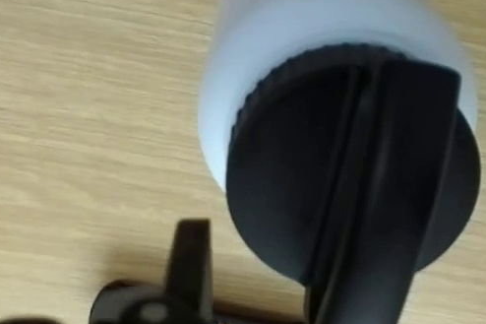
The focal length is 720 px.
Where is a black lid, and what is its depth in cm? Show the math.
Position in the image: (317, 221)
Edges: (232, 136), (434, 258)
Apparent size = sqrt((434 - 232)**2 + (258 - 136)**2) = 236 px
Actual size ~ 6.3 cm
Distance from the camera = focal length * actual size / apparent size = 720 * 6.3 / 236 = 19.2 cm
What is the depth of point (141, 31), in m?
0.424
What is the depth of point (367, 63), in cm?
17.9
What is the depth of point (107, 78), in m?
0.438
